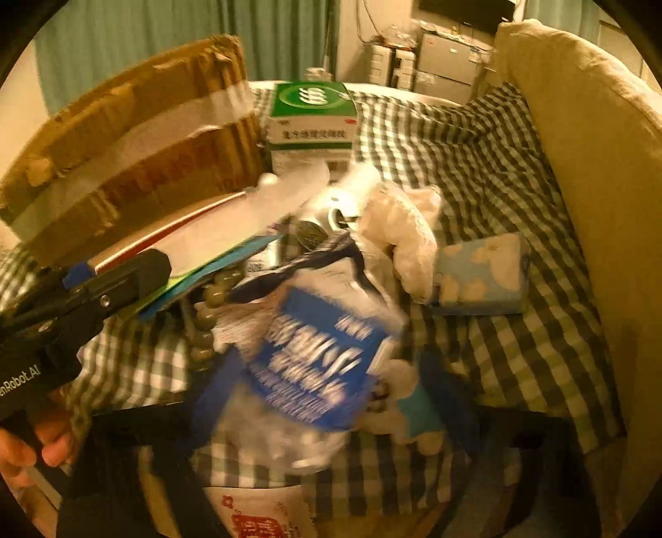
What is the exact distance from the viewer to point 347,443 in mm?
127

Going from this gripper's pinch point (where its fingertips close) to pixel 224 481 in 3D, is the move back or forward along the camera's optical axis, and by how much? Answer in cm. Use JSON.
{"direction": "back", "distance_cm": 2.4}

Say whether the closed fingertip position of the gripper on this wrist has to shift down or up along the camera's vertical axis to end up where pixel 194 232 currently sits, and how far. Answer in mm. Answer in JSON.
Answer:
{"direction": "up", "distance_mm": 59}

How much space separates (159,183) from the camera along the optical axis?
0.16 m

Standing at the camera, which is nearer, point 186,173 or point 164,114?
point 164,114

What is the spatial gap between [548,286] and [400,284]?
105mm

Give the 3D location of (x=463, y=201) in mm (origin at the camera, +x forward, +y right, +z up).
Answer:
(228, 135, 78)

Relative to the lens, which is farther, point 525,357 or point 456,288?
point 456,288

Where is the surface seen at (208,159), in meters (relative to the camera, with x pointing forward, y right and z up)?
(0.175, -0.100, 0.097)

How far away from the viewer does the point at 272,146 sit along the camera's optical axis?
0.19 metres

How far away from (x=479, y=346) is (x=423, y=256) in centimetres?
6.4

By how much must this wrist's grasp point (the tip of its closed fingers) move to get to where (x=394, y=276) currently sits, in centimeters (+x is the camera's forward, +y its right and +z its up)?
(4.3, 4.2, 3.8)

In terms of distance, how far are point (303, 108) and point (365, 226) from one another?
0.373 ft

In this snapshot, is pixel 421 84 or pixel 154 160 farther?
pixel 421 84

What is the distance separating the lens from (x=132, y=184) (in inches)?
5.76

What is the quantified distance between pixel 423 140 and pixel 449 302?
0.26 m

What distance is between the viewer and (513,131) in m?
0.23

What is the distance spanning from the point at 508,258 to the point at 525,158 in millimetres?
187

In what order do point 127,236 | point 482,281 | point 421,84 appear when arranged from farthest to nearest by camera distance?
point 421,84, point 127,236, point 482,281

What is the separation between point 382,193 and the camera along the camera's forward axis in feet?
0.57

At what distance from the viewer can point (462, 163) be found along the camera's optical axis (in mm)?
267

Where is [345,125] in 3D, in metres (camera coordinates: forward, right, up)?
(0.182, 0.012, 0.125)

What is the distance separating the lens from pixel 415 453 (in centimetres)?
12.0

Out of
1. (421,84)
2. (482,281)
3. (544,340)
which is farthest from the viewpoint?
(421,84)

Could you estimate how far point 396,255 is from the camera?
15.5 cm

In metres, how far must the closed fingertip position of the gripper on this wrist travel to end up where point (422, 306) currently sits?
0.08

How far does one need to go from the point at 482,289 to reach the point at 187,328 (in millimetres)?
173
